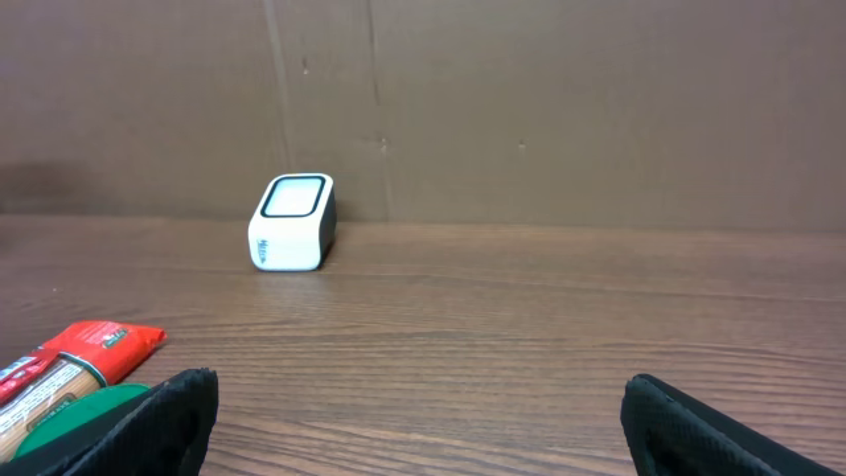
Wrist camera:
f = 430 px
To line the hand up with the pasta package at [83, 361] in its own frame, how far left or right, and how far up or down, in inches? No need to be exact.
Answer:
left 11 in / down 6 in
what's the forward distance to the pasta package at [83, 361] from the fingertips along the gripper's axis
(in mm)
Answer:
195 mm
